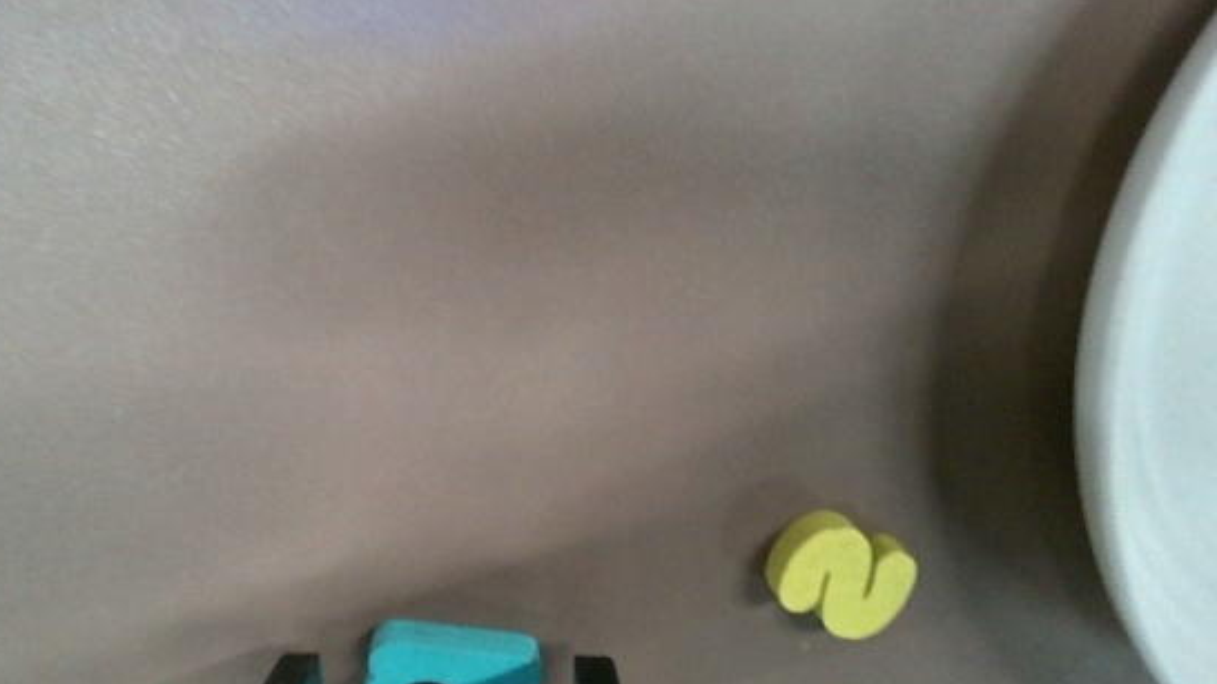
max dimension of the yellow letter - 2.7 cm
the yellow letter real width - 1.8 cm
the yellow letter depth value - 15.5 cm
